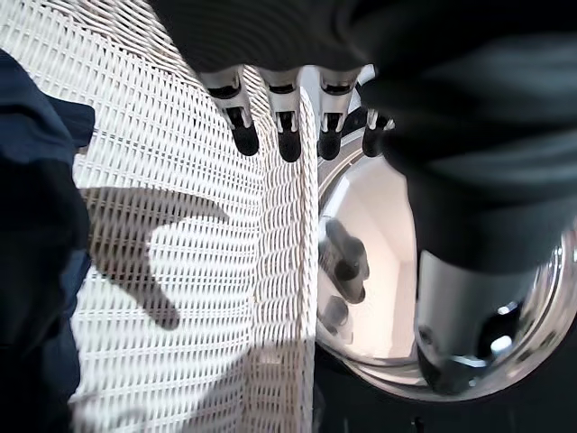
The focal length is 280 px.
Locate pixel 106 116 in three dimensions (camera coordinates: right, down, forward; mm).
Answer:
(-156, -96, 235)

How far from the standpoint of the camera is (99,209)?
0.220 m

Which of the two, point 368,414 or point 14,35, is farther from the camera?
point 368,414

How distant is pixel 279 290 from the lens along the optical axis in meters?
0.274

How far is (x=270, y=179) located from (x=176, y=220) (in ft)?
0.368

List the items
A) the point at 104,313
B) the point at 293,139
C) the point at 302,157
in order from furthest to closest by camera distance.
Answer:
the point at 302,157
the point at 104,313
the point at 293,139

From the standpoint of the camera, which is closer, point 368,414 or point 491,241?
point 491,241

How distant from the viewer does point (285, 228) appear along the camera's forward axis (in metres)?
0.288

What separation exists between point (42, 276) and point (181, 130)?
17.1 cm

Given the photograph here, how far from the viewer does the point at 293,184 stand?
0.959 ft

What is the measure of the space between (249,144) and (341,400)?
308 mm

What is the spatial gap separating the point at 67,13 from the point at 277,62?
267 millimetres

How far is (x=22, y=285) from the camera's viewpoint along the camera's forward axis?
0.159 metres

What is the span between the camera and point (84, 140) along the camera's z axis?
0.712 feet

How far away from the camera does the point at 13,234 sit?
15.8 centimetres

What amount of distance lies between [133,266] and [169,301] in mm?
41

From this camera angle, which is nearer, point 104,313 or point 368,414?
point 104,313

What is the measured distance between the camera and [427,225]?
0.067 m

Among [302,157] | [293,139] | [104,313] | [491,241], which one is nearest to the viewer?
[491,241]

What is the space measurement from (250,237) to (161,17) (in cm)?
24.6

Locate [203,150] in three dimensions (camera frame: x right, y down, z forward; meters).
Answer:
(-0.093, -0.084, 0.287)

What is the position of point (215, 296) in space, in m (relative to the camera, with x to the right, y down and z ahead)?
(-0.076, 0.061, 0.271)

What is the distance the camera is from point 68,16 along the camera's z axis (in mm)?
226
